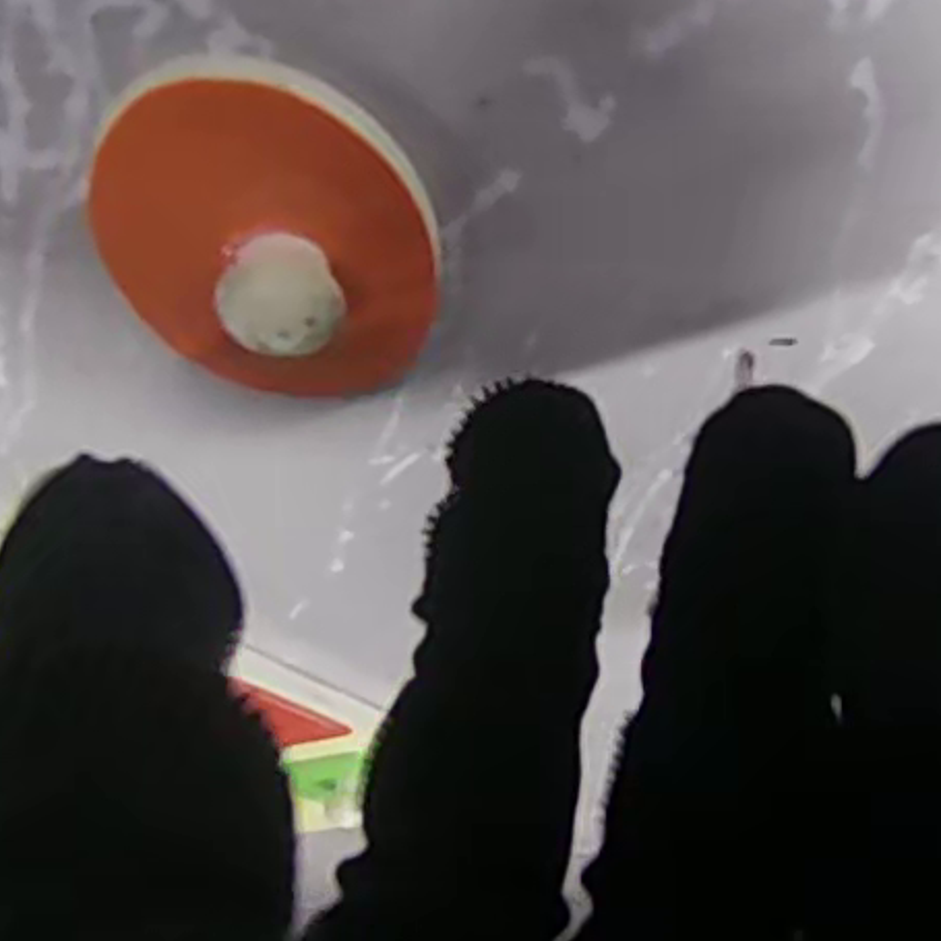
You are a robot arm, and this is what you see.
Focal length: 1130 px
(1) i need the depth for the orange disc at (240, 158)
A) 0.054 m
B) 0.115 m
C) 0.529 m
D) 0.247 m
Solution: B
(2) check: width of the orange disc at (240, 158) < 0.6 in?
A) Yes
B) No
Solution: B
